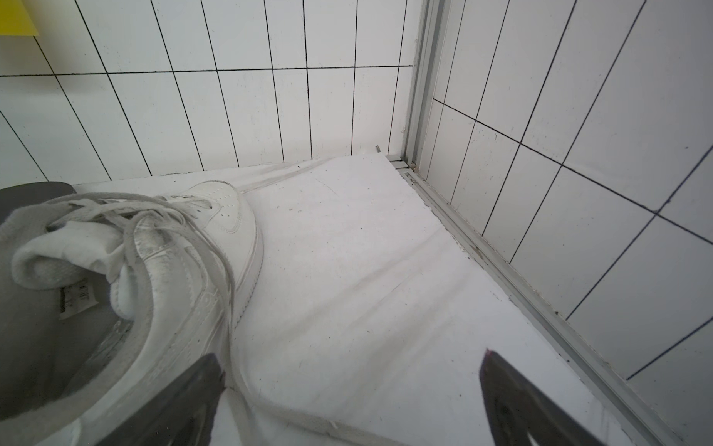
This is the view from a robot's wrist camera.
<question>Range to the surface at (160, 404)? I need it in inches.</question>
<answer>About 2.7 inches</answer>
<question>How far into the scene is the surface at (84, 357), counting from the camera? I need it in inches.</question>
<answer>About 6.3 inches</answer>
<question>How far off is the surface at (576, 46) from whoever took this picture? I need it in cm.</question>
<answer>About 24.1 centimeters</answer>
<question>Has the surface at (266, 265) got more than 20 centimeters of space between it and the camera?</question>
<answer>Yes</answer>
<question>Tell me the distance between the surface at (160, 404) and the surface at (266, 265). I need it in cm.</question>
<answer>About 20.8 centimeters</answer>
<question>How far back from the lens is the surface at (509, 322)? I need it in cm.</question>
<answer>About 23.7 centimeters</answer>
